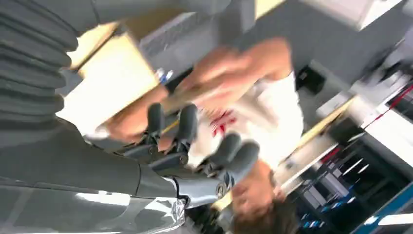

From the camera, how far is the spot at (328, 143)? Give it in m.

2.57 m.

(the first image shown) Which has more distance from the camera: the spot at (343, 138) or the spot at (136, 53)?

The spot at (343, 138).

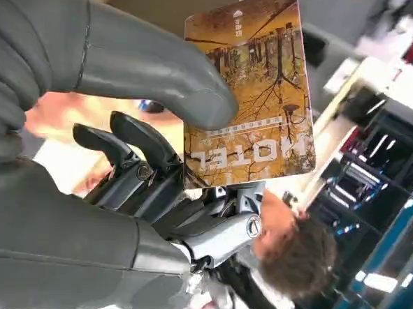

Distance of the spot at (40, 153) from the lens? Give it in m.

0.56 m.

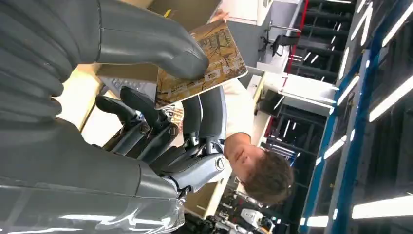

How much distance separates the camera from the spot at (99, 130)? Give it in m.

0.56 m.

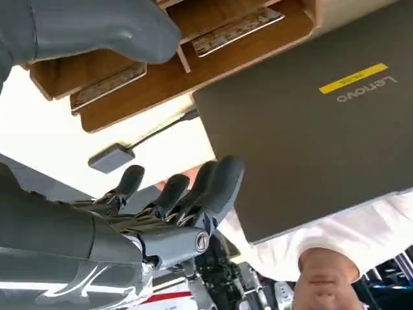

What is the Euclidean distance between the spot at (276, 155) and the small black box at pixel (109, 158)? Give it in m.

0.29 m.

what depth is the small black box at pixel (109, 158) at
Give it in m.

0.47 m.

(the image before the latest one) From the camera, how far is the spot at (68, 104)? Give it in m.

0.46 m.

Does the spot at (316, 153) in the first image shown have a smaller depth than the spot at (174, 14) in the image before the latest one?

No.

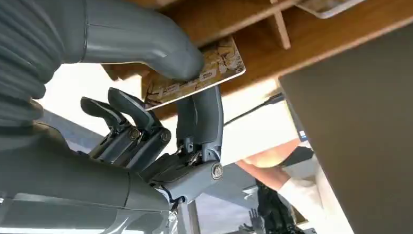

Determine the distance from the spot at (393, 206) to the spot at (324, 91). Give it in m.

0.14 m.

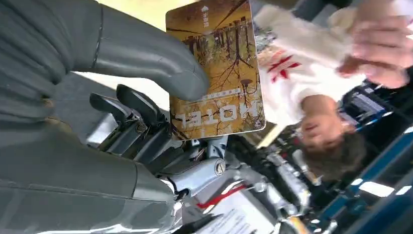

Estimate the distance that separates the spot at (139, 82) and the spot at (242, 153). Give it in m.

1.59 m.

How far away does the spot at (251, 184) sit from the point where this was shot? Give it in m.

1.79 m.

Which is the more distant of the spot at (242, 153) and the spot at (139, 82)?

The spot at (242, 153).

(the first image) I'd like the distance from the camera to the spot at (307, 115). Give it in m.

2.51 m.

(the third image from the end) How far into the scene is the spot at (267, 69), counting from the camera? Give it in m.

0.39 m.

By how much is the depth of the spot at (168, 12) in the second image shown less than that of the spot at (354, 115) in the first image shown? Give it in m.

2.12 m.

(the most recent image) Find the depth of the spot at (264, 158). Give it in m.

1.96 m.

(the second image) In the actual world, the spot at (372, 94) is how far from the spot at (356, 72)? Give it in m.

0.36 m.

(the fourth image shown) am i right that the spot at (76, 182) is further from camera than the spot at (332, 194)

Yes.

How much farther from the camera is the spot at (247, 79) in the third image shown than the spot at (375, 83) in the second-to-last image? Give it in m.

2.70 m.

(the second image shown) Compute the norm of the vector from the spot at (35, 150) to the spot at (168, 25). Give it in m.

0.33 m.

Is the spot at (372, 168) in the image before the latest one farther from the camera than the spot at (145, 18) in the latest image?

No.

